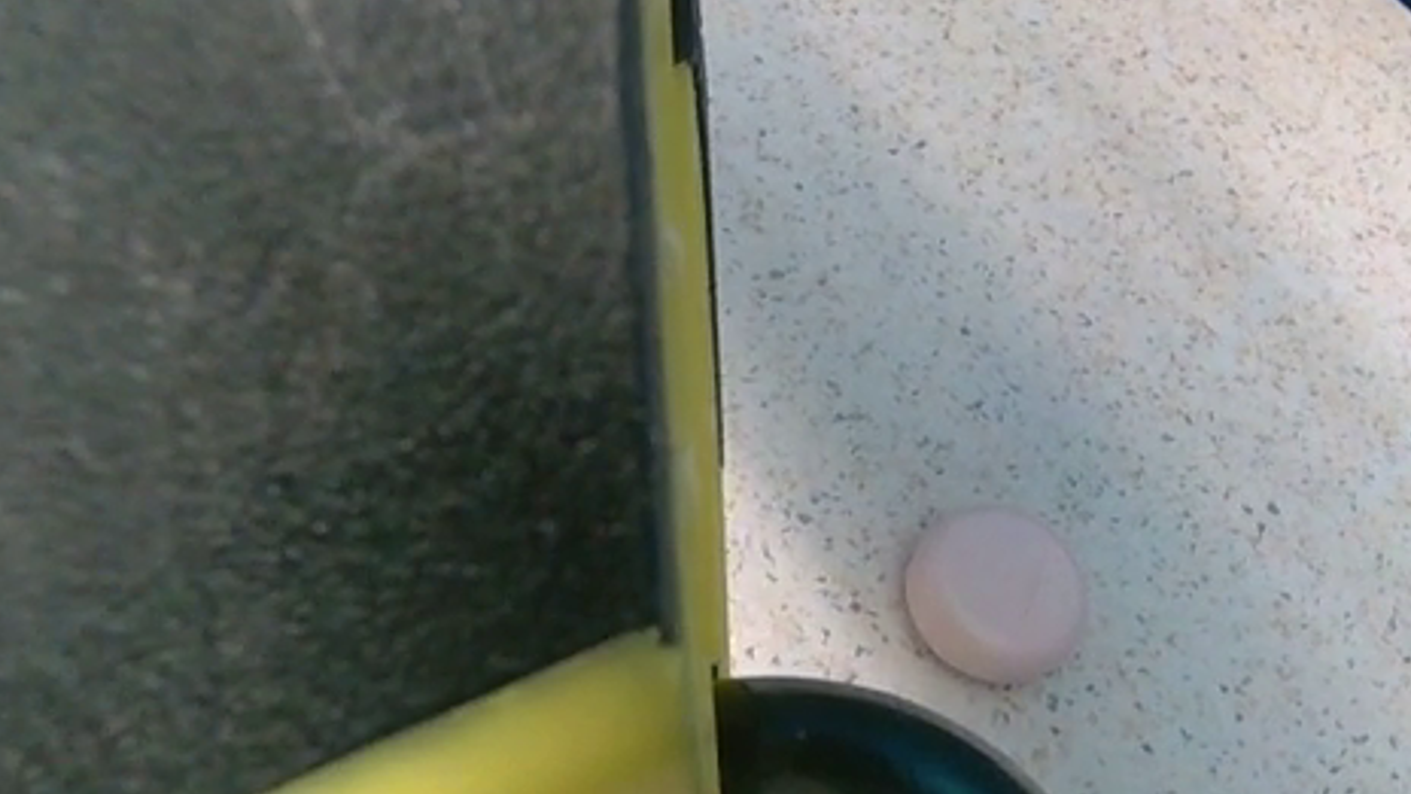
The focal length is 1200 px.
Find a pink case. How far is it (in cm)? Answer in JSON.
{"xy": [995, 594], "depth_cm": 31.9}
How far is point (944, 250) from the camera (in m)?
0.398
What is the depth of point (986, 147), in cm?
42.7
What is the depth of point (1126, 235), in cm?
41.8
